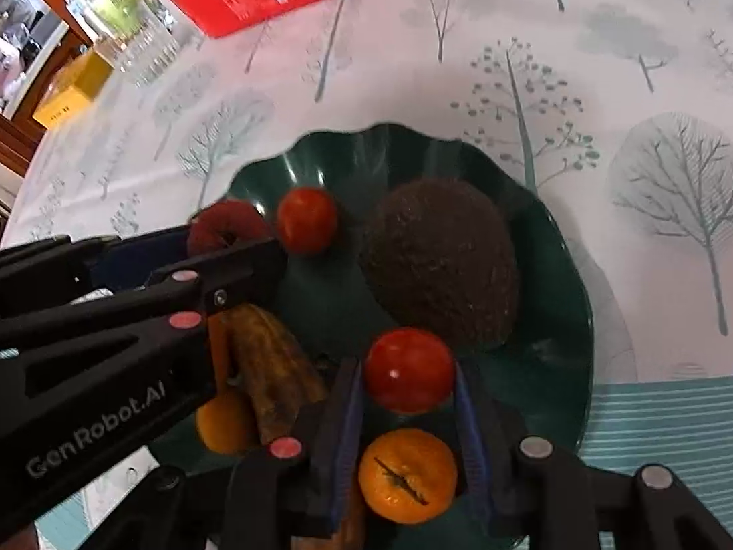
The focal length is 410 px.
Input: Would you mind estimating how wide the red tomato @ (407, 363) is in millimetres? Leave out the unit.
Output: 26
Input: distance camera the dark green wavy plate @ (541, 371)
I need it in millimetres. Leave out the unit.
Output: 153
